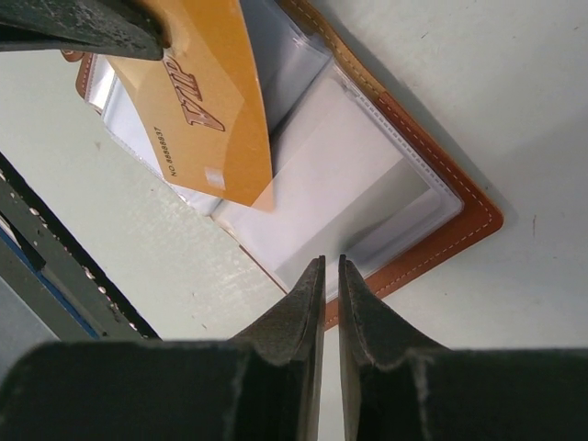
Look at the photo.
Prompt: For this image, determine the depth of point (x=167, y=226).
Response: 0.217m

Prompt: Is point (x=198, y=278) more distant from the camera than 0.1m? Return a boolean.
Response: true

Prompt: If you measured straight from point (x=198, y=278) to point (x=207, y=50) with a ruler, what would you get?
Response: 0.140m

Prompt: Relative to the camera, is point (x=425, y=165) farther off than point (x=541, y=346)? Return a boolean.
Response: false

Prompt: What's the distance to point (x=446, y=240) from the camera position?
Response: 0.132m

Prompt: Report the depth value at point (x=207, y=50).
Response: 0.117m

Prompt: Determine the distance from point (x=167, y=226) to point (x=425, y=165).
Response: 0.146m

